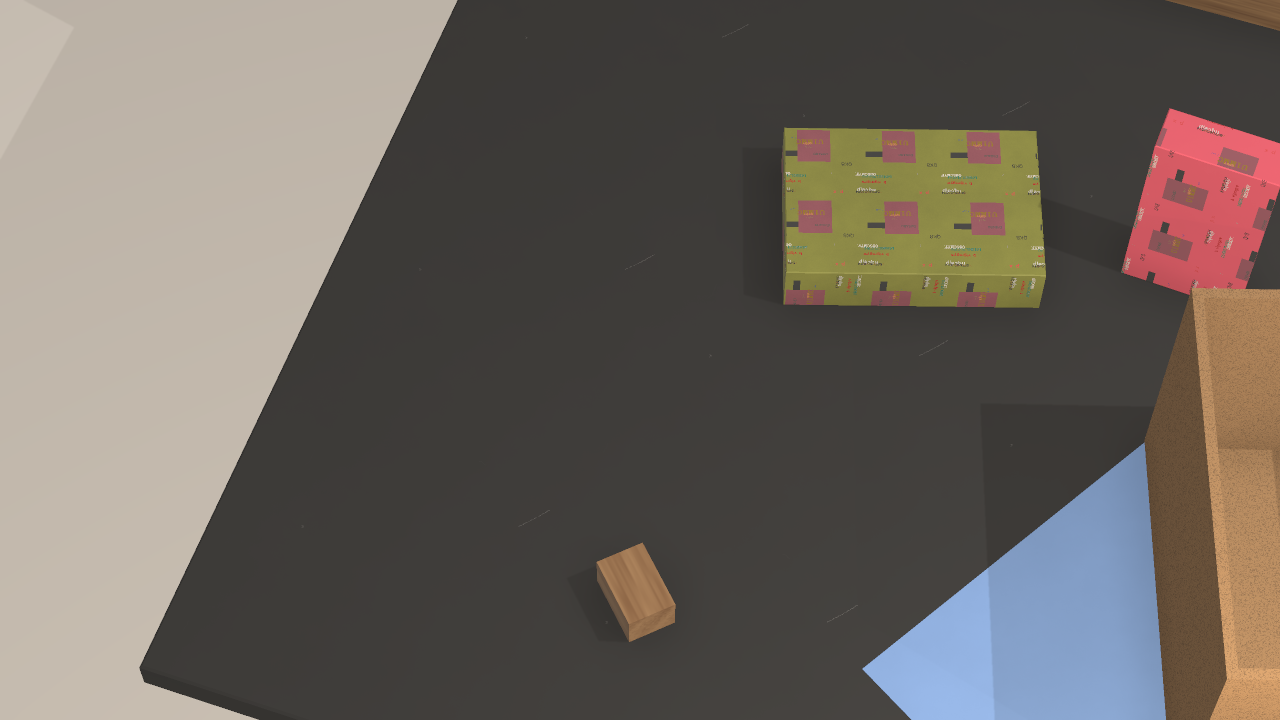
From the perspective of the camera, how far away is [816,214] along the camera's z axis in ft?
7.412

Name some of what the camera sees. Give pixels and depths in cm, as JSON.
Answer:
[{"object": "block", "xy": [635, 592], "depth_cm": 211.0}]

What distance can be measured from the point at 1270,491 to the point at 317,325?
29.43 inches

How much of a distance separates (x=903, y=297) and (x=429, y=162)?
403 millimetres

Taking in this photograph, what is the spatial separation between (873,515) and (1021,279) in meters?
0.224

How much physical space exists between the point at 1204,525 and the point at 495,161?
0.690 metres

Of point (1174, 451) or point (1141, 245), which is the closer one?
point (1174, 451)

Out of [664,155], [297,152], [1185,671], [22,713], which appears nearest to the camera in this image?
[1185,671]

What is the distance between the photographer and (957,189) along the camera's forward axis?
2271mm

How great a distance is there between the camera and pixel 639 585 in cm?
211.3

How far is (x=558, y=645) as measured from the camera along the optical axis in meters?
2.122

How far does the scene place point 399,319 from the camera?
2.266m

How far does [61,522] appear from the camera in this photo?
3008mm

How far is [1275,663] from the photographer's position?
2111mm

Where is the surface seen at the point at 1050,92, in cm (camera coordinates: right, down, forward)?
(34.0, -22.1, 237.9)

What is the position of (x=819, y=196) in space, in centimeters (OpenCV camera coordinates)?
(14.2, -12.9, 226.8)

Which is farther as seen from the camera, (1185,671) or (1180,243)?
(1180,243)

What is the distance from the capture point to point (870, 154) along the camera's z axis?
90.09 inches
